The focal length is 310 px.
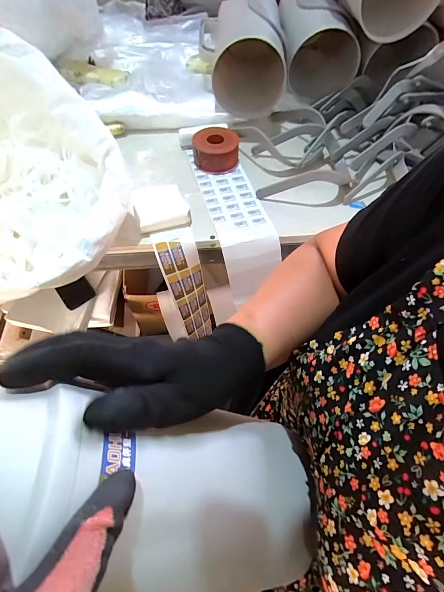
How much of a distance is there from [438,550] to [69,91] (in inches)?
26.35

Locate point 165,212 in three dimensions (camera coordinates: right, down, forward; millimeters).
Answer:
(-104, -151, 580)

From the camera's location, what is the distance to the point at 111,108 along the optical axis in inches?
29.29

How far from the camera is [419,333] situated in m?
0.19

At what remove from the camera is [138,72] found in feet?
2.87

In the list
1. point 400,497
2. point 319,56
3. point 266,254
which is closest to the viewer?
point 400,497

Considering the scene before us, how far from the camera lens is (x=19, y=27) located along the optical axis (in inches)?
28.81

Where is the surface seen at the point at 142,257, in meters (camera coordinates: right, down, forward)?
(-0.151, -0.073, 0.604)

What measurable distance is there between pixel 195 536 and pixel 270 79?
96.1 cm

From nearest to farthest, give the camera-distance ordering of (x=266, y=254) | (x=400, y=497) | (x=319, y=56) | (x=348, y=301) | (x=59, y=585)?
(x=59, y=585) < (x=400, y=497) < (x=348, y=301) < (x=266, y=254) < (x=319, y=56)

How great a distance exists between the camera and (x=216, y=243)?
58.4 cm

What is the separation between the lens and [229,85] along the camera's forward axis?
0.78 m

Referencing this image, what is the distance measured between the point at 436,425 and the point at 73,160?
61.7 cm

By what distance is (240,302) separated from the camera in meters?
0.63

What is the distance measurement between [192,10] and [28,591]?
1372 mm

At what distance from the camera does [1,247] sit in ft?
1.66

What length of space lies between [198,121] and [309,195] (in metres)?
0.35

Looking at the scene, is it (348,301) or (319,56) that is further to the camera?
(319,56)

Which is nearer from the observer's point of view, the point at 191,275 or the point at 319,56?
the point at 191,275

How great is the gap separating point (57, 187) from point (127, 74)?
51.9cm

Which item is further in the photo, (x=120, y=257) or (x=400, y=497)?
(x=120, y=257)

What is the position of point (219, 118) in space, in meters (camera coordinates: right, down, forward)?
(-0.005, -0.432, 0.784)

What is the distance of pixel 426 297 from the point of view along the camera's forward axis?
18.8 centimetres
